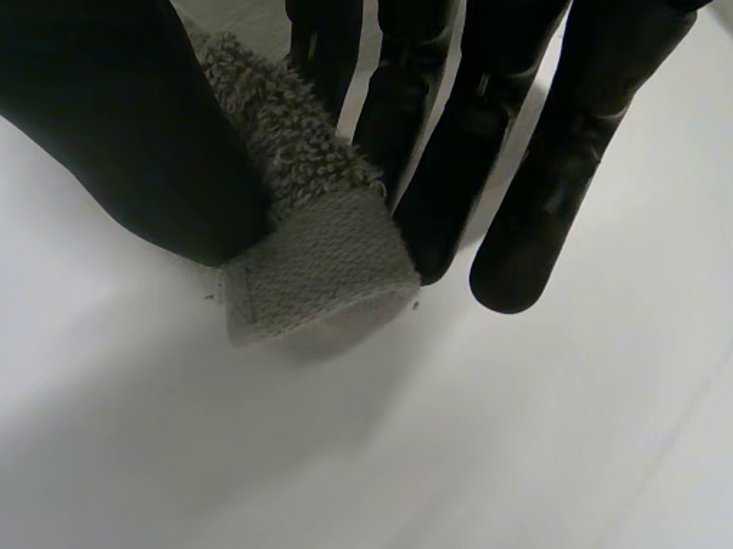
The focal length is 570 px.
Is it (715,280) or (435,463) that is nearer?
(435,463)

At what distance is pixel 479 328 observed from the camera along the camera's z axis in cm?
26.2

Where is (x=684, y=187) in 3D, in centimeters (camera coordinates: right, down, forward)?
(22.1, -6.1, 40.7)

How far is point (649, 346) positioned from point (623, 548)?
0.344ft

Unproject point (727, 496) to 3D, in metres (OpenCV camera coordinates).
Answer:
(0.188, 0.116, 0.299)

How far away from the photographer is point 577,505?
0.852ft

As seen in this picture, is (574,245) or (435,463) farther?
(574,245)

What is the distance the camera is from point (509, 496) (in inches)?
9.66

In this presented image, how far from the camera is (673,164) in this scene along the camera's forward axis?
1.352 feet

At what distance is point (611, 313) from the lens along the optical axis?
0.307m

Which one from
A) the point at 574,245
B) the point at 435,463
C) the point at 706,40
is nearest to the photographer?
the point at 435,463

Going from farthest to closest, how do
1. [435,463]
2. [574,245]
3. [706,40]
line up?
1. [706,40]
2. [574,245]
3. [435,463]

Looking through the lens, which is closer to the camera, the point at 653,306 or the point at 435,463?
the point at 435,463

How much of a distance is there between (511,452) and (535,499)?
0.077 ft

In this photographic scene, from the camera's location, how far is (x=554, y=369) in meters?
0.276

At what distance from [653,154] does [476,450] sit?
271mm

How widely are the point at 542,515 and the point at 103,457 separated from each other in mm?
185

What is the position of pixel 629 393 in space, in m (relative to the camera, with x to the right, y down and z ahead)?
(0.133, 0.061, 0.291)

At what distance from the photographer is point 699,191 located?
413 millimetres

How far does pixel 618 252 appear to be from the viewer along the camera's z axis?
33.5 centimetres

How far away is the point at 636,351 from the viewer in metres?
0.304

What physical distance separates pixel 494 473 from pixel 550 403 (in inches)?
1.83

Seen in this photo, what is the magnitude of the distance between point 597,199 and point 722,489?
17.1 cm
